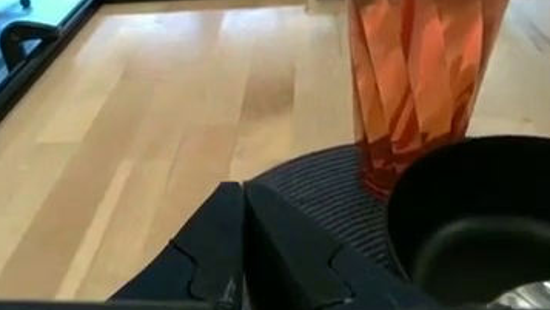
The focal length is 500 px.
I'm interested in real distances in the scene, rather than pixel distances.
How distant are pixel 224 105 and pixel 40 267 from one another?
23.0 cm

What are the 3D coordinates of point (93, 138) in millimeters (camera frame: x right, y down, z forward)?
(-172, -15, 452)

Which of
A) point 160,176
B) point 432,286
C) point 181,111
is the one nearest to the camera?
point 432,286

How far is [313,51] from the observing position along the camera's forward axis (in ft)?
1.853

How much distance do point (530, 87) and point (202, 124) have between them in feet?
0.980

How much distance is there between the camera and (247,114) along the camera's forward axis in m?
0.472

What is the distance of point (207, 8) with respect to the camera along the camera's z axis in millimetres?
684

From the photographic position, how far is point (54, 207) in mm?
378

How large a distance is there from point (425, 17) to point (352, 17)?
0.150 feet

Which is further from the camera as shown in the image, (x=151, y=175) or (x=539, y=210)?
(x=151, y=175)

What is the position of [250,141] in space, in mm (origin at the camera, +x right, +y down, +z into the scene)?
(-23, -12, 438)

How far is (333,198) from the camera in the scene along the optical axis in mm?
374

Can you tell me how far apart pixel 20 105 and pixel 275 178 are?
0.303 m

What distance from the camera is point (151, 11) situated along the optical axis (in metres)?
0.694

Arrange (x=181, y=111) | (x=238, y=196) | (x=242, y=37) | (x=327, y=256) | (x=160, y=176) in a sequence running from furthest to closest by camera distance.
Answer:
(x=242, y=37) → (x=181, y=111) → (x=160, y=176) → (x=238, y=196) → (x=327, y=256)

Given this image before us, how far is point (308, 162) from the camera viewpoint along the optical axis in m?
0.407

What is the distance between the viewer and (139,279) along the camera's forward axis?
6.4 centimetres

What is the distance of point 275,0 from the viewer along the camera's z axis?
0.693 meters

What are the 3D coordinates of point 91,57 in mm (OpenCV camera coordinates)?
(-227, -120, 587)

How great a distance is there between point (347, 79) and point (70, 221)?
300 millimetres

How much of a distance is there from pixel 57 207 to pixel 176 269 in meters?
0.351

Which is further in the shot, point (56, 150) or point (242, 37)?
point (242, 37)

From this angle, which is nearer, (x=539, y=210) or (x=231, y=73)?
(x=539, y=210)
